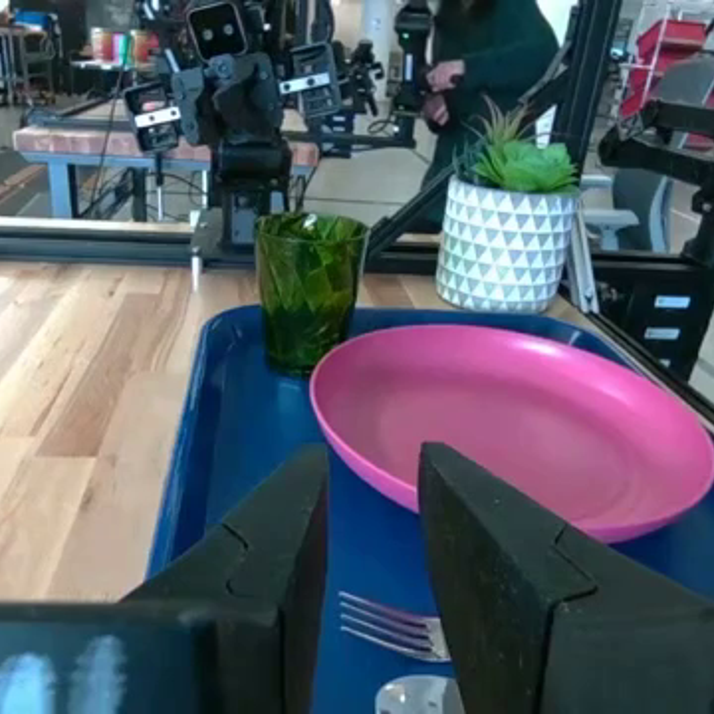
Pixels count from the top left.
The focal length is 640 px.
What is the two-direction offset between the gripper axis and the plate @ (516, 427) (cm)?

12.5 to the right, 14.2 down

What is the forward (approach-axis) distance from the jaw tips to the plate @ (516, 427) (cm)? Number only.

31.3

